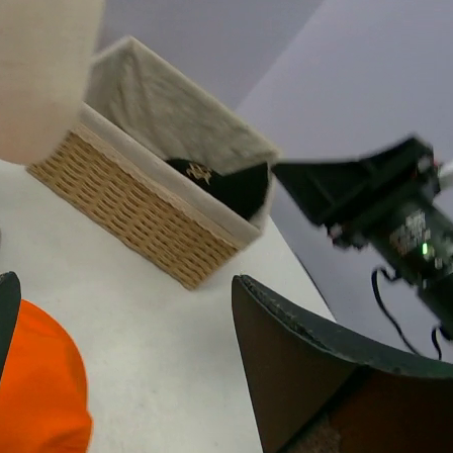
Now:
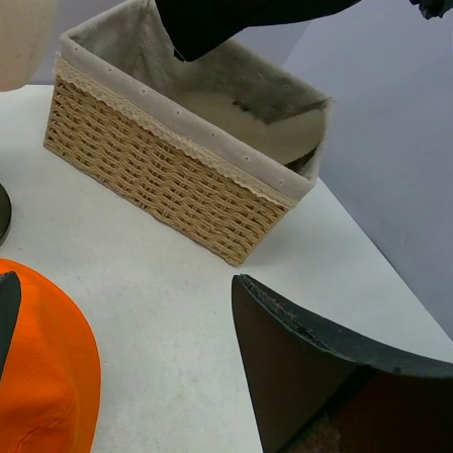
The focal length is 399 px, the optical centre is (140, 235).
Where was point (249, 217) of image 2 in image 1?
[206, 252]
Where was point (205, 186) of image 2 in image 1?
[172, 223]
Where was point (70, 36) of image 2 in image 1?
hidden
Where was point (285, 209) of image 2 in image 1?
[236, 250]
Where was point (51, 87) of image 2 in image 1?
hidden
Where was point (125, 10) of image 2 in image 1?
[111, 55]
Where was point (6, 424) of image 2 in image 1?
[48, 447]
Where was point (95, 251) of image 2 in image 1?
[72, 274]
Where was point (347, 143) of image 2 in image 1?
hidden
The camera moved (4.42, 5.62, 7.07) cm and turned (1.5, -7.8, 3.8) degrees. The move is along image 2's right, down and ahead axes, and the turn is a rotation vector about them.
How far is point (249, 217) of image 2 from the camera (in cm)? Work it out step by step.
In image 1: (206, 252)
Lens distortion: small
Without the rotation = (206, 252) rotated by (-1.5, 7.8, -3.8) degrees = (265, 257)
Parallax in y = 257 - 217 = 40 px
Pixels from centre = 257 - 235 = 22 px
Depth = (focal length * move down - pixels from centre * move ahead) / parallax = (399 * 5.62 - 22 * 7.07) / 40 = (2242.38 - 155.54) / 40 = 2086.84 / 40 = 52.2 cm
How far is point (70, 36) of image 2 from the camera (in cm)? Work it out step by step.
In image 1: hidden, so can't triangulate
Estimated depth ~ 47.9 cm
